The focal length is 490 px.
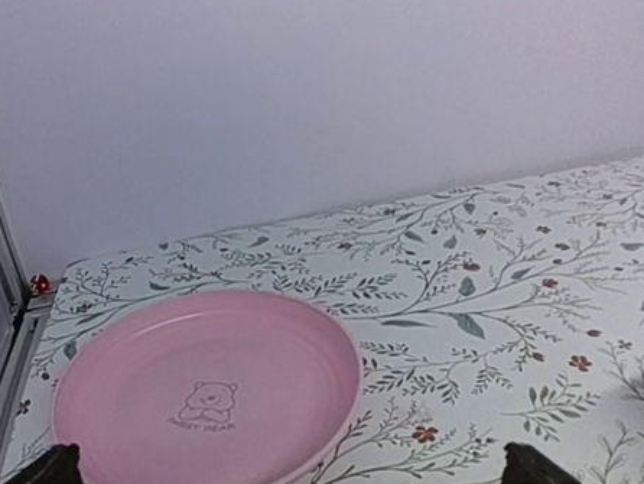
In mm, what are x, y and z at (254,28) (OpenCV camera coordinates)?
(-66, -217, 464)

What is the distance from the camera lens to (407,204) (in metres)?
0.570

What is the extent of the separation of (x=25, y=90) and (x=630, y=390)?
22.67 inches

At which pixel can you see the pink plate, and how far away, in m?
(208, 396), 0.304 m

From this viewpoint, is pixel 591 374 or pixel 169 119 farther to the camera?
pixel 169 119

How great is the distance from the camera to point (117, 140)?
466mm

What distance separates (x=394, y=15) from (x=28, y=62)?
1.282 ft

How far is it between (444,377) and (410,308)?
0.083 m

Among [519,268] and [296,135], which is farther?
[296,135]

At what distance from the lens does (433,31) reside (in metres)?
0.521

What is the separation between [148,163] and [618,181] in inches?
23.56

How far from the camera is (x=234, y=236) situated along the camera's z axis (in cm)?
53.1

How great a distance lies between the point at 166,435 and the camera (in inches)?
10.75

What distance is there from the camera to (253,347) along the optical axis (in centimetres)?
34.3

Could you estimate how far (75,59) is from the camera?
1.377 feet

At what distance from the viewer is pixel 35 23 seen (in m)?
0.391

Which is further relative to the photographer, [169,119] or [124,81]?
[169,119]

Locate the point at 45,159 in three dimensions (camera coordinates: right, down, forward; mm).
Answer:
(-284, -84, 448)
